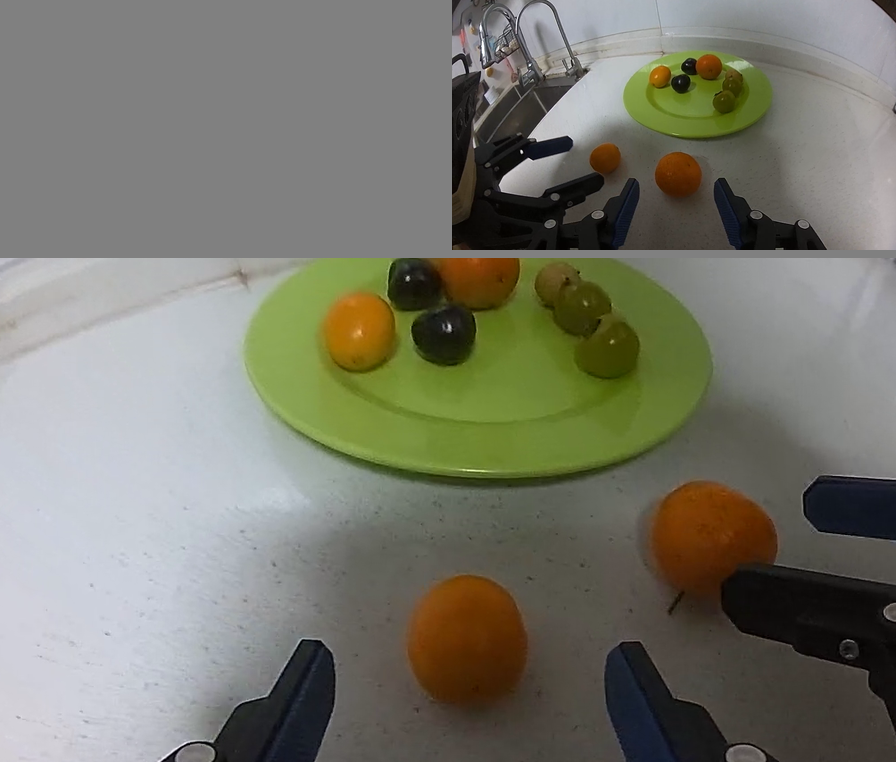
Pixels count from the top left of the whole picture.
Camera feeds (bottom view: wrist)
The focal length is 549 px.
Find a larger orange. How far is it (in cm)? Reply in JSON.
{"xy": [713, 537], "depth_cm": 14.5}
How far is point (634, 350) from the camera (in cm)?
22.8
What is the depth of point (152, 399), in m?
0.231
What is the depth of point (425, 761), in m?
0.133
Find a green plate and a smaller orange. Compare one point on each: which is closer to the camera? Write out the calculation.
Green plate: at (495, 432), depth ≈ 20.1 cm
Smaller orange: at (468, 651), depth ≈ 12.7 cm
Comparison: 12.7 < 20.1
Closer: smaller orange
